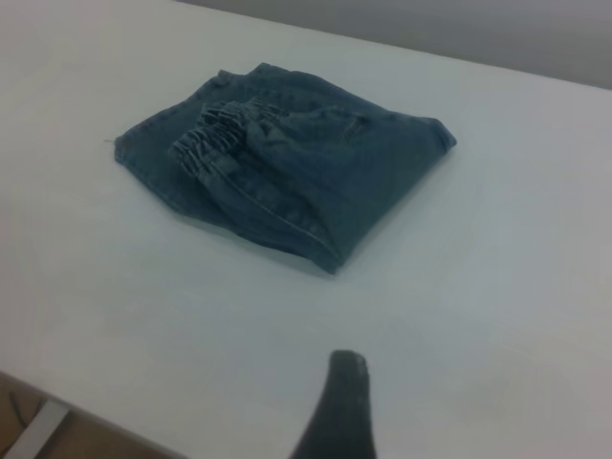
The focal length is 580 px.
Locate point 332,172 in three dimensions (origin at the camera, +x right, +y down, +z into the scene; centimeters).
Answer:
(2.8, -5.5, 52.0)

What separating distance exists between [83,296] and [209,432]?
0.176 meters

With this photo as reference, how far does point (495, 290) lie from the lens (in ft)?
1.662

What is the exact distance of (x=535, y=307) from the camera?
0.494m

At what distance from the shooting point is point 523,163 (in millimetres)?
614

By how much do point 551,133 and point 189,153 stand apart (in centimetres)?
39.8

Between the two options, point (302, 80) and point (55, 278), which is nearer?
point (55, 278)

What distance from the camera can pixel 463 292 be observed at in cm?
50.5

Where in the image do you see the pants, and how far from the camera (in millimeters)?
(287,172), 508 millimeters

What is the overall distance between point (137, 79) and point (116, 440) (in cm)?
46.8

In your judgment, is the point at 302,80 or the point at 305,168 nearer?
the point at 305,168

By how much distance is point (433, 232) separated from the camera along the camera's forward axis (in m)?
0.551

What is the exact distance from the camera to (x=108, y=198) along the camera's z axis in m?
0.598

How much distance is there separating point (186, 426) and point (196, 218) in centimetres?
20.6

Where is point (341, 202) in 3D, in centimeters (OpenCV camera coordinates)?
(3.6, -2.8, 51.4)

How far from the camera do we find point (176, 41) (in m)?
0.806

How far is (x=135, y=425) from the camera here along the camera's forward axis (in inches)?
17.47
